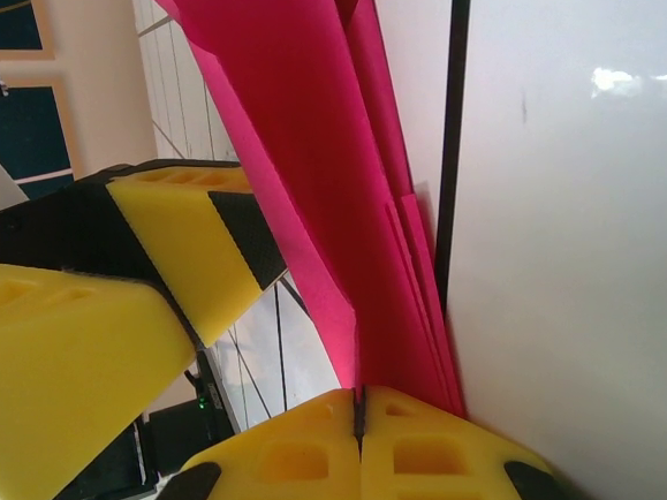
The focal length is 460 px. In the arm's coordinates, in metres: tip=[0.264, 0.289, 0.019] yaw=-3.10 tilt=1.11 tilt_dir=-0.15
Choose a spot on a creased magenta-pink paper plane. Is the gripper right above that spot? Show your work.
Creased magenta-pink paper plane: at (286, 39)
Spot straight below the gripper: (361, 413)
Error right in the image ~ -0.016 m
Error up in the image ~ 0.073 m
Image right, in the arm's axes = (cos(yaw), sin(yaw)) = (cos(-3.10), sin(-3.10)) = (-0.999, -0.042)
Image up, in the arm's axes = (-sin(yaw), cos(yaw)) = (0.042, -0.999)
Move = error right * image right + error up * image up = -0.016 * (-0.999, -0.042) + 0.073 * (0.042, -0.999) = (0.019, -0.072) m
Goal = tip + move = (0.264, 0.289) + (0.019, -0.072) = (0.283, 0.217) m
Distance to move = sqrt(0.019**2 + (-0.072)**2) = 0.074 m
Lined up (within 0.02 m)? 0.074 >= 0.02, so no
